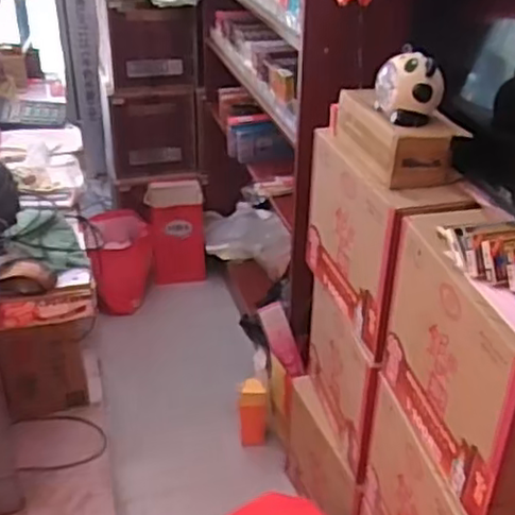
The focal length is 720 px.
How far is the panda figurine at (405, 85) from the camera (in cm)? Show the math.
Endpoints: (409, 44), (409, 127)
Real span ~ 14.0 cm
Span in the image = 127 - 44 = 83 px
Depth = focal length * real span / span in the image = 720 * 14.0 / 83 = 121.4 cm
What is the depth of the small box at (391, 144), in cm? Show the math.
Endpoints: (329, 128), (453, 171)
Real span ~ 23.4 cm
Span in the image = sqrt((453 - 329)**2 + (171 - 128)**2) = 131 px
Depth = focal length * real span / span in the image = 720 * 23.4 / 131 = 128.6 cm
